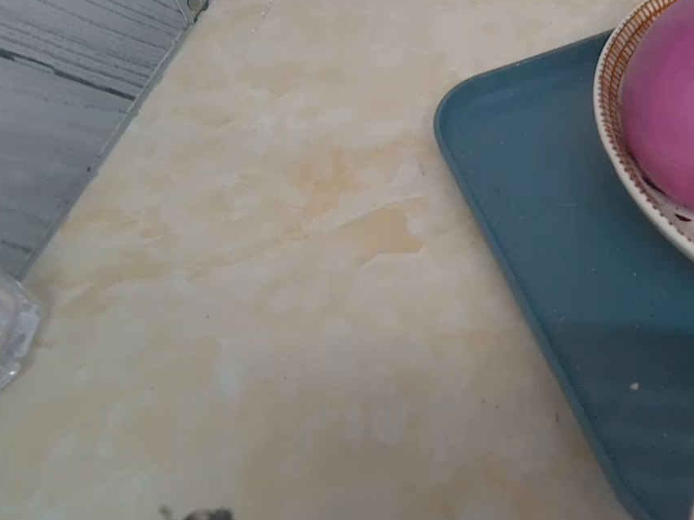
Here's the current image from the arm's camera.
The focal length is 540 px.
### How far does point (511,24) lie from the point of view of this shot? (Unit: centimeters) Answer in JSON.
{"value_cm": 29.9}

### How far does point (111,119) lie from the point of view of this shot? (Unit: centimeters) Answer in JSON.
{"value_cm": 38.7}

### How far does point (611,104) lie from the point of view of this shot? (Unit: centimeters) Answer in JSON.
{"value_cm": 20.0}

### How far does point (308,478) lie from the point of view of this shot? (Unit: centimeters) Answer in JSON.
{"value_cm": 19.1}

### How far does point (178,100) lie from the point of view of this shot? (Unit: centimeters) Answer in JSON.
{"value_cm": 32.3}

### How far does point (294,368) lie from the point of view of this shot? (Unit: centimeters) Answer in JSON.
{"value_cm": 21.3}

